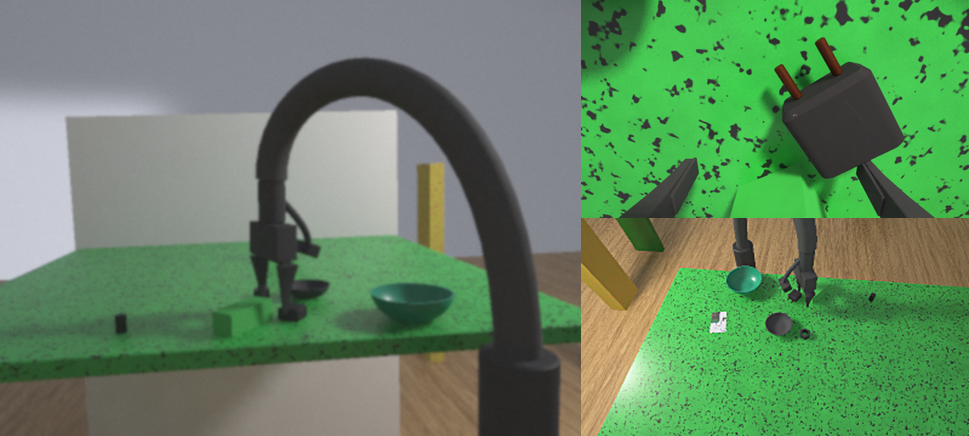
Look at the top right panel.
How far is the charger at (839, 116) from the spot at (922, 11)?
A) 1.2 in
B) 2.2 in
B

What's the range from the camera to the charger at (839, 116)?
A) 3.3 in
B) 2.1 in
A

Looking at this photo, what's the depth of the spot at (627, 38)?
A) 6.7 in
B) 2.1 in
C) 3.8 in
C

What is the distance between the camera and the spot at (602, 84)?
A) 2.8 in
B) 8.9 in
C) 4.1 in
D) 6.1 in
C

